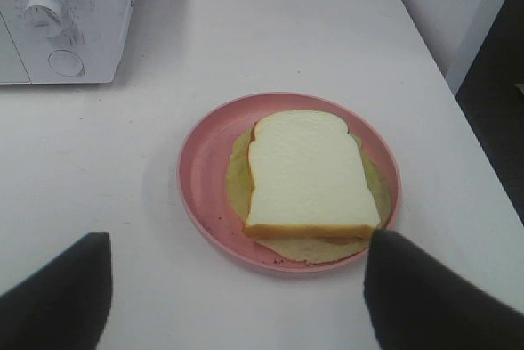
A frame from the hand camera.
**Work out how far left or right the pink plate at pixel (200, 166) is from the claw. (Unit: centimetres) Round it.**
3 cm left.

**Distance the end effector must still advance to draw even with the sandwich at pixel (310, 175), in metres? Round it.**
About 0.25 m.

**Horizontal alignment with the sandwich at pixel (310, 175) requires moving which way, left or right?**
Right.

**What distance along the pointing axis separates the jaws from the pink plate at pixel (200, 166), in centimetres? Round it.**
About 31 cm.

